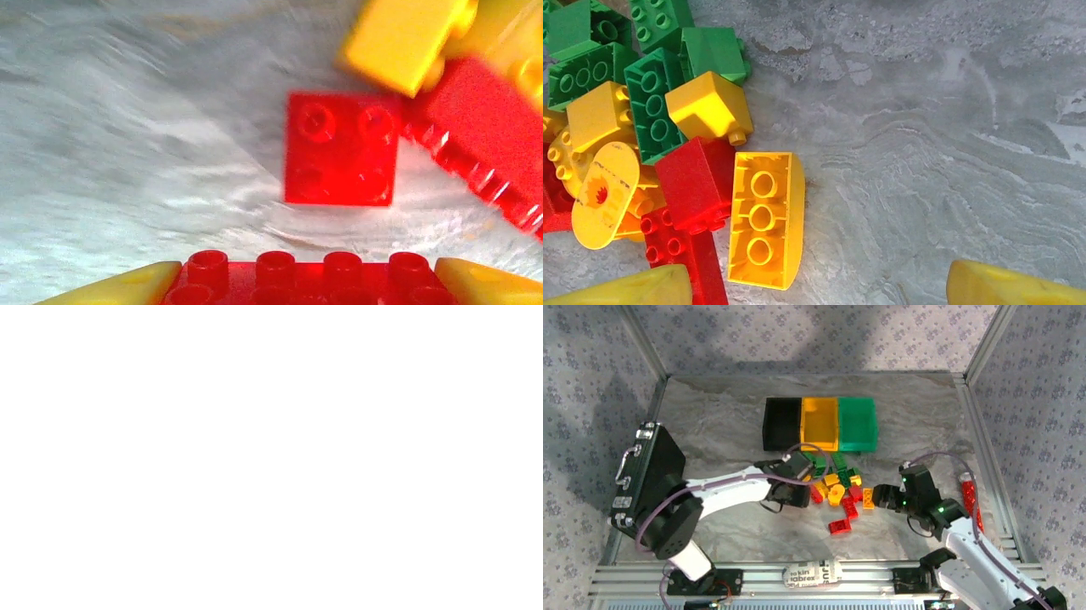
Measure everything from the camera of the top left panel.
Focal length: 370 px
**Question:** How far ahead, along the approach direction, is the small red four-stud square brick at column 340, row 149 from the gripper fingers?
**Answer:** around 19 mm

